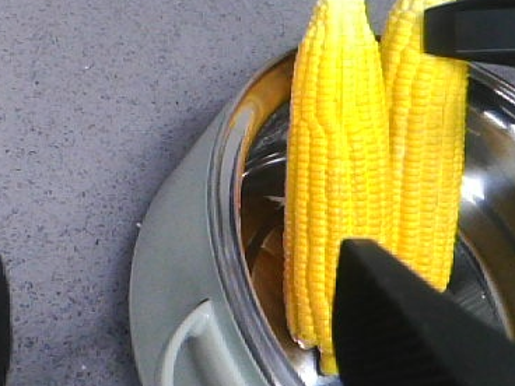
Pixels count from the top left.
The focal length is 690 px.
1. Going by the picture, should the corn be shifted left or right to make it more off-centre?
right
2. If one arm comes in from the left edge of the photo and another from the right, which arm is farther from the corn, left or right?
left
